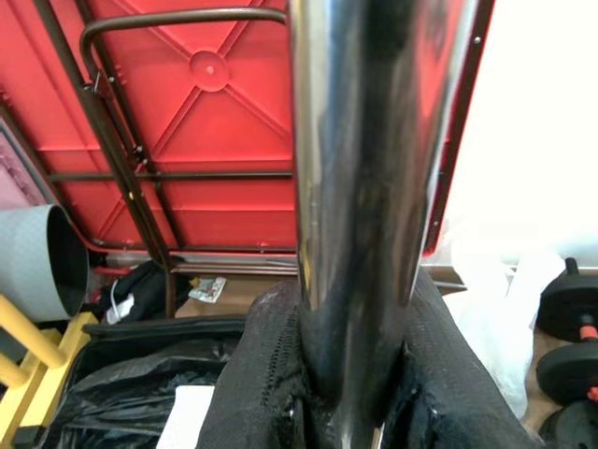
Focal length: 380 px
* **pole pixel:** <363, 140>
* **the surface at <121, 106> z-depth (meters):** 0.670
